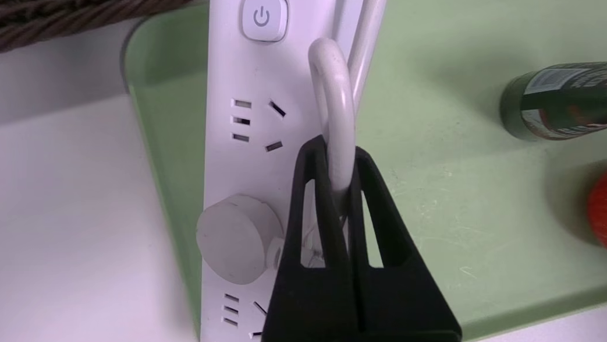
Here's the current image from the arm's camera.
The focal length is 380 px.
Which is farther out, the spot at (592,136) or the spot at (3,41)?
The spot at (592,136).

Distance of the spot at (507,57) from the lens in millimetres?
263 mm.

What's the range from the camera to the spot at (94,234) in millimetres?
260 mm.

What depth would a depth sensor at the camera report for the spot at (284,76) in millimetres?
160 mm.

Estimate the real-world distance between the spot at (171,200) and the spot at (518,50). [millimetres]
265 mm.

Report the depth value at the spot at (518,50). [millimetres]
263 mm.

